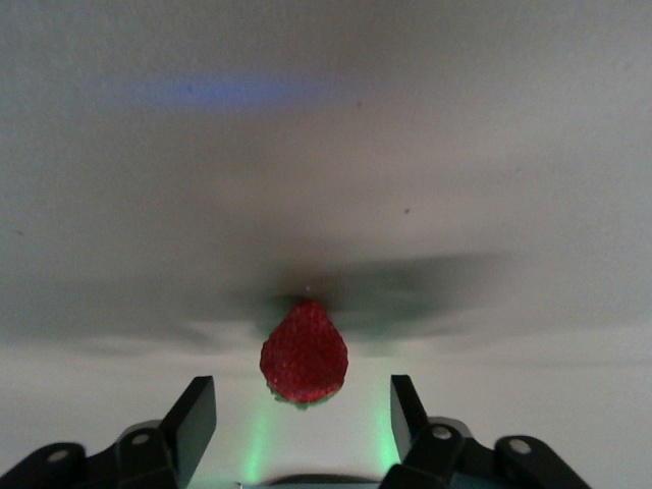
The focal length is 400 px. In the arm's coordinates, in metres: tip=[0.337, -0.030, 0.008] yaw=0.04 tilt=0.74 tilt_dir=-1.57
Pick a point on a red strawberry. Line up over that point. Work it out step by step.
Red strawberry: at (304, 356)
Spot straight below the gripper: (305, 350)
Offset right in the image ≈ 0.002 m
Offset up in the image ≈ 0.035 m
Image right, in the arm's axes = (cos(yaw), sin(yaw)) = (cos(0.04), sin(0.04)) = (0.999, 0.040)
Image up, in the arm's axes = (-sin(yaw), cos(yaw)) = (-0.040, 0.999)
Move = offset right × image right + offset up × image up = 0.002 × (0.999, 0.040) + 0.035 × (-0.040, 0.999) = (0.001, 0.035) m
Target = tip + move = (0.337, -0.030) + (0.001, 0.035) = (0.338, 0.005) m
Distance to move = √(0.001² + 0.035²) = 0.035 m
Lined up before moving (within 0.02 m)? 0.035 ≥ 0.02, so no
